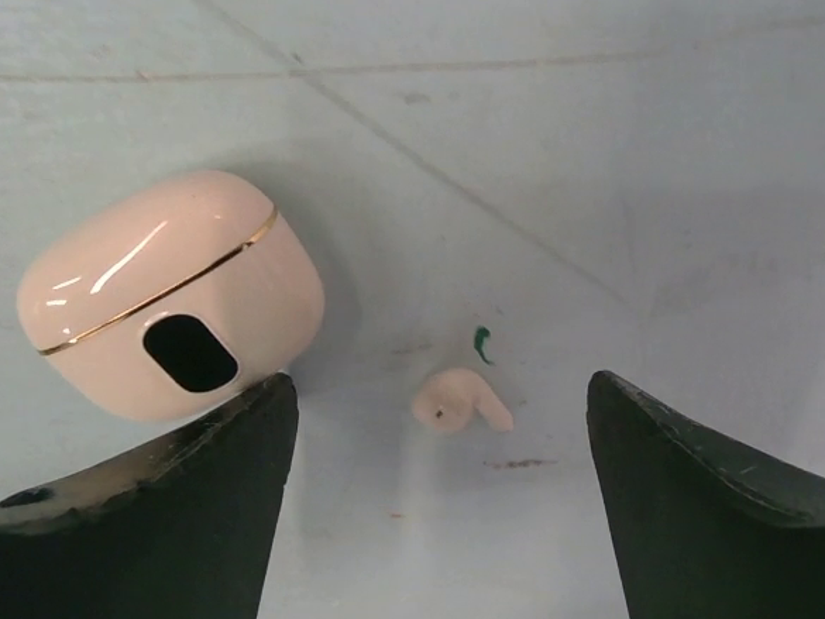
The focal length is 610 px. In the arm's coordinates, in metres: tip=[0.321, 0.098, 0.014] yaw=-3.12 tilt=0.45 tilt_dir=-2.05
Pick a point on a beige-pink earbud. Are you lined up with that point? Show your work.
Beige-pink earbud: pixel (457, 392)
Where the gripper would land: (430, 366)
Error right in the image ≈ 0.006 m
Error up in the image ≈ -0.005 m
Image right, in the arm's axes = (cos(yaw), sin(yaw)) = (cos(-3.12), sin(-3.12)) = (-1.000, -0.022)
Image up, in the arm's axes = (-sin(yaw), cos(yaw)) = (0.022, -1.000)
Move = error right × image right + error up × image up = 0.006 × (-1.000, -0.022) + (-0.005) × (0.022, -1.000) = (-0.006, 0.005) m
New position = tip + move = (0.321, 0.098) + (-0.006, 0.005) = (0.315, 0.103) m
Distance to move = √((-0.006)² + 0.005²) = 0.008 m
Lined up (within 0.02 m)? 0.008 < 0.02, so yes
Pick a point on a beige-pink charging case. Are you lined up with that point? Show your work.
Beige-pink charging case: pixel (171, 301)
Where the gripper would land: (430, 366)
Error right in the image ≈ -0.051 m
Error up in the image ≈ 0.036 m
Image right, in the arm's axes = (cos(yaw), sin(yaw)) = (cos(-3.12), sin(-3.12)) = (-1.000, -0.022)
Image up, in the arm's axes = (-sin(yaw), cos(yaw)) = (0.022, -1.000)
Move = error right × image right + error up × image up = -0.051 × (-1.000, -0.022) + 0.036 × (0.022, -1.000) = (0.052, -0.035) m
New position = tip + move = (0.321, 0.098) + (0.052, -0.035) = (0.373, 0.063) m
Distance to move = √(0.052² + (-0.035)²) = 0.063 m
Lined up (within 0.02 m)? 0.063 ≥ 0.02, so no
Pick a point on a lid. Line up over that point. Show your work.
Lid: pixel (171, 230)
Where the gripper would land: (430, 366)
Error right in the image ≈ -0.049 m
Error up in the image ≈ 0.049 m
Image right, in the arm's axes = (cos(yaw), sin(yaw)) = (cos(-3.12), sin(-3.12)) = (-1.000, -0.022)
Image up, in the arm's axes = (-sin(yaw), cos(yaw)) = (0.022, -1.000)
Move = error right × image right + error up × image up = -0.049 × (-1.000, -0.022) + 0.049 × (0.022, -1.000) = (0.050, -0.048) m
New position = tip + move = (0.321, 0.098) + (0.050, -0.048) = (0.371, 0.050) m
Distance to move = √(0.050² + (-0.048)²) = 0.069 m
Lined up already (within 0.02 m)? 0.069 ≥ 0.02, so no
